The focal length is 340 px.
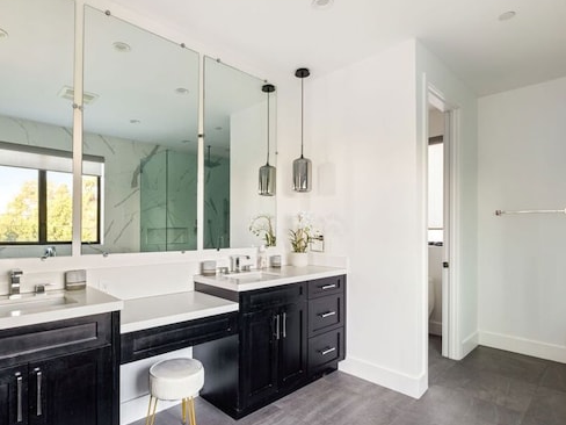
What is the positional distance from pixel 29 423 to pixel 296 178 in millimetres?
2518

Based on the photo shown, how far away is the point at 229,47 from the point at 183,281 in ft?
6.30

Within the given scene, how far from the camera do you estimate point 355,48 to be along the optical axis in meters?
2.88

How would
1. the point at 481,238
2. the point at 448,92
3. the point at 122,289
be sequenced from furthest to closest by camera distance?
the point at 481,238 > the point at 448,92 > the point at 122,289

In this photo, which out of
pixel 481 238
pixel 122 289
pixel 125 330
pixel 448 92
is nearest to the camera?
pixel 125 330

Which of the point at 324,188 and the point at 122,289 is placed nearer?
the point at 122,289

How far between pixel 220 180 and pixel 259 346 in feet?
4.46

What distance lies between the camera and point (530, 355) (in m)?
3.54

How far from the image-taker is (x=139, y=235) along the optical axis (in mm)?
2285

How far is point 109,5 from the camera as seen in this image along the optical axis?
7.22ft

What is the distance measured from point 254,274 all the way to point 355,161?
1.32 m

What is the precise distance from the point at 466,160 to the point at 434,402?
2.36 meters

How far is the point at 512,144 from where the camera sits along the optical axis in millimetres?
3763

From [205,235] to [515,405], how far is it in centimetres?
260

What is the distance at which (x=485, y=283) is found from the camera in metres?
3.86

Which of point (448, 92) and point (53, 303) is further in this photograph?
point (448, 92)

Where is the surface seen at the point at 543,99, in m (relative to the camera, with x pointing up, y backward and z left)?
(1.10, -3.61, -2.54)

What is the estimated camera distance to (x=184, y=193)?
8.55ft

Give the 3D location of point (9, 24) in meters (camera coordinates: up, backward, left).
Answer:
(1.03, -1.83, 1.50)

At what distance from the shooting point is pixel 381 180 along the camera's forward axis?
2.93 metres

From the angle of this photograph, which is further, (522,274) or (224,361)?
(522,274)

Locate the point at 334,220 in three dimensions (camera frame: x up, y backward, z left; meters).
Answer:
(-0.08, -3.21, -0.47)

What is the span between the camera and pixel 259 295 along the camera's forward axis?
235 cm
